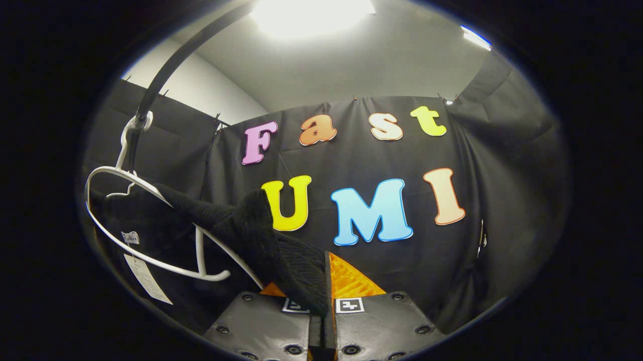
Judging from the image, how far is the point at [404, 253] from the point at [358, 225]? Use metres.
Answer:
0.246
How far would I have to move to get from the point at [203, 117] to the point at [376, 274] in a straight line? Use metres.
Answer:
1.700
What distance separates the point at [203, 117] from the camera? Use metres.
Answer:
0.979
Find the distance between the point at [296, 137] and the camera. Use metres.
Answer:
0.922
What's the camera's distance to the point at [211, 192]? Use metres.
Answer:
0.850
